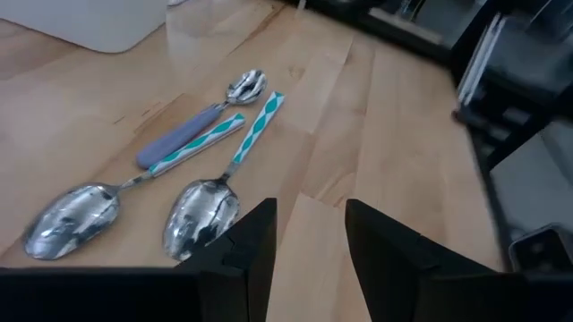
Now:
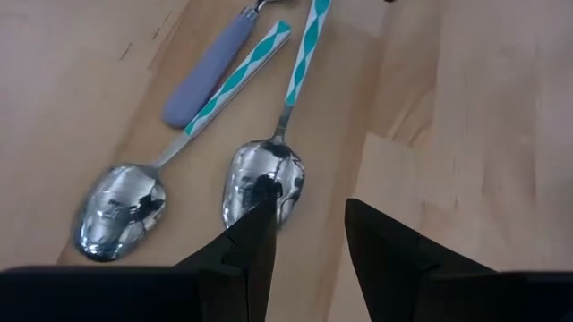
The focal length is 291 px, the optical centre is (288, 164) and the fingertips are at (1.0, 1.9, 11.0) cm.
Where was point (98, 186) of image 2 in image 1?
[59, 200]
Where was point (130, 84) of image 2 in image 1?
[116, 138]
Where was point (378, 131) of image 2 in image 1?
[308, 192]
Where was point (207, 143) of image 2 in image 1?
[162, 186]
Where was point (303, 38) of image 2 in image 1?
[253, 124]
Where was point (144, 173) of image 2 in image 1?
[107, 191]
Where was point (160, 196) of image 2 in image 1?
[114, 211]
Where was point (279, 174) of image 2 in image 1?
[219, 211]
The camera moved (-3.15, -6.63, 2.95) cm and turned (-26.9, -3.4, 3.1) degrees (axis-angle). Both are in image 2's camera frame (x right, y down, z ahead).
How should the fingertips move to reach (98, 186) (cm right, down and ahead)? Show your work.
Same point in image 1: (59, 200)
Lens distortion: small
Corrected for the turn = (59, 200) rotated by (26.9, 3.4, -3.1) degrees = (75, 73)
Shift in y = 73 - 186 = -113 px
Pixels from centre = 73 - 164 = -91 px
Depth = (focal length * move down - pixels from centre * move ahead) / shift = (291 * (-6.63) - (-91) * 2.95) / (-113) = (-1929.33 - (-268.45)) / (-113) = -1660.88 / (-113) = 14.7 cm
Right of the camera = (x - centre x) * depth / focal length = (98 - 288) * 14.7 / 291 = -9.6 cm
Down from the camera = (y - centre y) * depth / focal length = (186 - 164) * 14.7 / 291 = 1.1 cm
Offset = (right, down, depth) - fingertips = (-9.6, 1.1, 14.7) - (1.0, 1.9, 11.0) = (-10.6, -0.8, 3.7) cm
Would the fingertips close on that exact spot? no
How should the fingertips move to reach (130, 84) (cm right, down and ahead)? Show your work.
Same point in image 1: (116, 138)
Lens distortion: small
Corrected for the turn = (116, 138) rotated by (26.9, 3.4, -3.1) degrees = (108, -3)
Shift in y = -3 - 84 = -87 px
Pixels from centre = -3 - 164 = -167 px
Depth = (focal length * move down - pixels from centre * move ahead) / shift = (291 * (-6.63) - (-167) * 2.95) / (-87) = (-1929.33 - (-492.65)) / (-87) = -1436.68 / (-87) = 16.5 cm
Right of the camera = (x - centre x) * depth / focal length = (130 - 288) * 16.5 / 291 = -9.0 cm
Down from the camera = (y - centre y) * depth / focal length = (84 - 164) * 16.5 / 291 = -4.5 cm
Offset = (right, down, depth) - fingertips = (-9.0, -4.5, 16.5) - (1.0, 1.9, 11.0) = (-10.0, -6.4, 5.5) cm
Would the fingertips close on that exact spot? no
